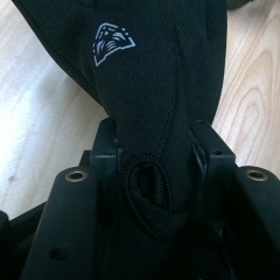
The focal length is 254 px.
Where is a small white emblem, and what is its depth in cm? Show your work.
Pixel: (113, 43)
Edge pixels: (92, 48), (126, 30)
Apparent span = √((126 − 92)² + (48 − 30)²) = 38 px
Actual span ≈ 1.5 cm
Distance from the camera = focal length × actual span / apparent span = 254 × 1.5 / 38 = 10.0 cm
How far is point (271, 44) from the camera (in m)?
0.203
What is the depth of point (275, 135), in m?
0.177
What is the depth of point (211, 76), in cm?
12.0
